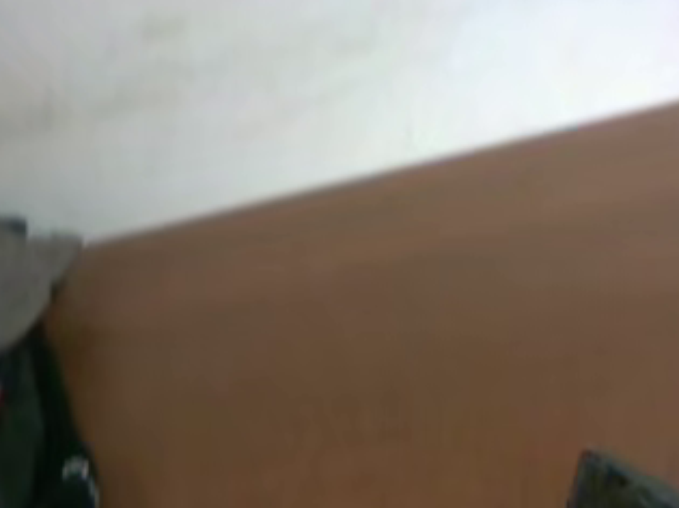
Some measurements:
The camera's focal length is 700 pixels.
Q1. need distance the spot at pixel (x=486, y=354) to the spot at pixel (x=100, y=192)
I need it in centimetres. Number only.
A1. 37.4

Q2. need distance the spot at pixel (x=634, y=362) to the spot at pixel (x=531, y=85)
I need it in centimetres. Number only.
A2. 32.4

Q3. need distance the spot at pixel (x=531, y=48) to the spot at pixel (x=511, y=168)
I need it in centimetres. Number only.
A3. 10.7

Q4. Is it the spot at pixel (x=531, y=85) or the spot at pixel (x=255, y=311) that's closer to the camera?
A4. spot at pixel (x=255, y=311)

